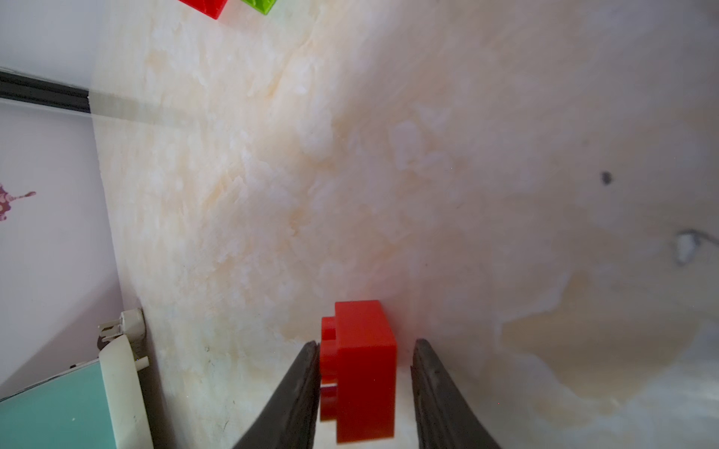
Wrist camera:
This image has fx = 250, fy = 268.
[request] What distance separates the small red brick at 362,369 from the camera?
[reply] ~3.2 inches
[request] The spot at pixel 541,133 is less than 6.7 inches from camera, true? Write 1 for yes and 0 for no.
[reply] 1
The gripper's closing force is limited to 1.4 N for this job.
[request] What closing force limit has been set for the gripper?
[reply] 1.4 N
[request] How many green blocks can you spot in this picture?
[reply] There is one green block, partly cut off at the top edge.
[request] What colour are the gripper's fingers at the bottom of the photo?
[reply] Black
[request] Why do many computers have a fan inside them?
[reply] A fan moves air through the computer to carry heat away from its parts.
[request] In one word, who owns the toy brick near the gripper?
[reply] The photo can't tell me that.
